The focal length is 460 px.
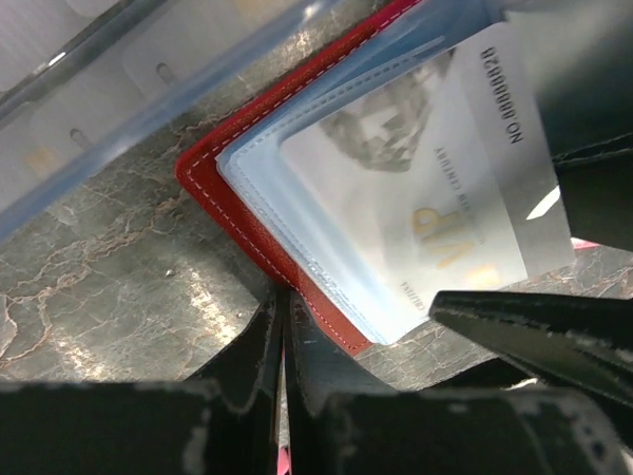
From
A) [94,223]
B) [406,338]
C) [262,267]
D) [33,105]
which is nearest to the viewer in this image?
[33,105]

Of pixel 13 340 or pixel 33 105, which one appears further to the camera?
pixel 13 340

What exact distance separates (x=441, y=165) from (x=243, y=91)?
0.050m

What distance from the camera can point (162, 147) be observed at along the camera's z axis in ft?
0.353

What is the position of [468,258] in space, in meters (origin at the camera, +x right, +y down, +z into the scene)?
(0.044, 0.006, 0.135)

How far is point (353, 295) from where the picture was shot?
143 mm

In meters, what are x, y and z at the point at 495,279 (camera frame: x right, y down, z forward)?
(0.054, 0.013, 0.143)

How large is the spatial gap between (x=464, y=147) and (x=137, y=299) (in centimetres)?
9.9

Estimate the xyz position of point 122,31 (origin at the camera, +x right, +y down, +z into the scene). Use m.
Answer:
(-0.039, -0.042, 0.091)

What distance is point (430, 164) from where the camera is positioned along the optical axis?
0.111m

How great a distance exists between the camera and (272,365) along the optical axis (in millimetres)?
88

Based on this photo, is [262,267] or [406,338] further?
[406,338]

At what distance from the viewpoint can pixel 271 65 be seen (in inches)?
4.12

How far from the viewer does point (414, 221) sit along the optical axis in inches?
4.87

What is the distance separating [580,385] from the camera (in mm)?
114

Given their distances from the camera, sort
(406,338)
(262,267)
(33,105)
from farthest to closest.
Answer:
1. (406,338)
2. (262,267)
3. (33,105)

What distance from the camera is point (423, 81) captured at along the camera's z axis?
3.83 inches

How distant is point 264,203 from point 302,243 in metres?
0.017

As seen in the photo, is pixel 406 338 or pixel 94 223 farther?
pixel 406 338

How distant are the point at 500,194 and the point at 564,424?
0.095 m

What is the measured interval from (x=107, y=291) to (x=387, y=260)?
8.1 centimetres

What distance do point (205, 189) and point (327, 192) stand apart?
0.031 m

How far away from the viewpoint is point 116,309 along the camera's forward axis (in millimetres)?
132
